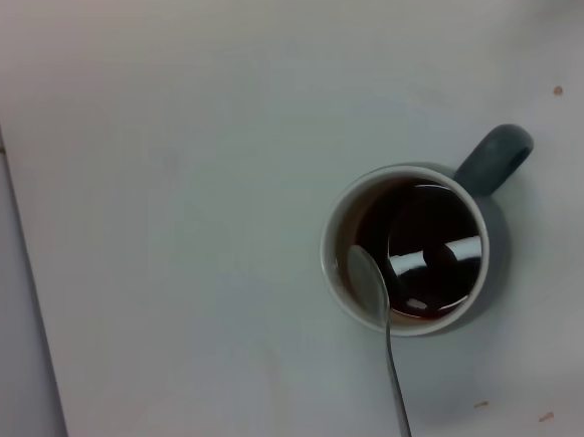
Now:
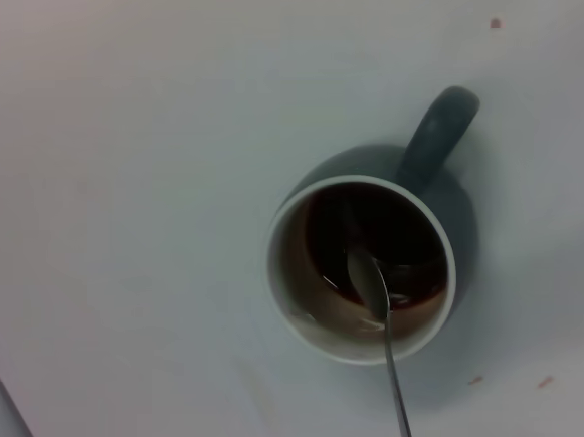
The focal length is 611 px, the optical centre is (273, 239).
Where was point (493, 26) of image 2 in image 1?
[555, 92]
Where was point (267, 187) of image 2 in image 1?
[331, 192]
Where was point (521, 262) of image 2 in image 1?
[544, 300]
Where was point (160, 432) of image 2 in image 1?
[176, 399]
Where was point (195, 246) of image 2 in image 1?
[254, 232]
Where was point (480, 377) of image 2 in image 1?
[487, 402]
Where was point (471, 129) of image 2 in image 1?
[522, 171]
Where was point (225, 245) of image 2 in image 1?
[280, 236]
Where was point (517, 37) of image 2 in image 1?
[575, 104]
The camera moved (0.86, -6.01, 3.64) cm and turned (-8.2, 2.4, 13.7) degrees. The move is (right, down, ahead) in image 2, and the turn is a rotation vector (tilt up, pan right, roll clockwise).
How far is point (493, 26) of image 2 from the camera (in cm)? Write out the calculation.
In image 1: (555, 92)
Lens distortion: small
Without the rotation = (555, 92) rotated by (8.2, -2.4, -13.7) degrees = (484, -64)
Shift in y = -64 - 26 = -90 px
Pixels from centre = -64 - 239 = -303 px
Depth = (focal length · move down - pixels from centre · move ahead) / shift = (611 · (-6.01) - (-303) · 3.64) / (-90) = (-3672.11 - (-1102.92)) / (-90) = -2569.19 / (-90) = 28.5 cm
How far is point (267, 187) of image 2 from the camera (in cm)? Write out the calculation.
In image 1: (331, 192)
Lens distortion: small
Without the rotation = (331, 192) rotated by (8.2, -2.4, -13.7) degrees = (283, 94)
Shift in y = 94 - 187 = -93 px
Pixels from centre = 94 - 239 = -145 px
Depth = (focal length · move down - pixels from centre · move ahead) / shift = (611 · (-6.01) - (-145) · 3.64) / (-93) = (-3672.11 - (-527.8)) / (-93) = -3144.31 / (-93) = 33.8 cm
